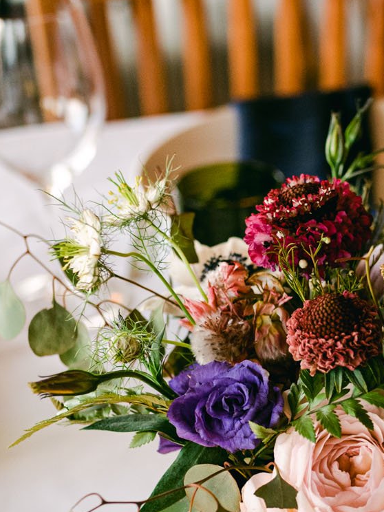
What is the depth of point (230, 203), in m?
0.92
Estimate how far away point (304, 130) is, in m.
1.05
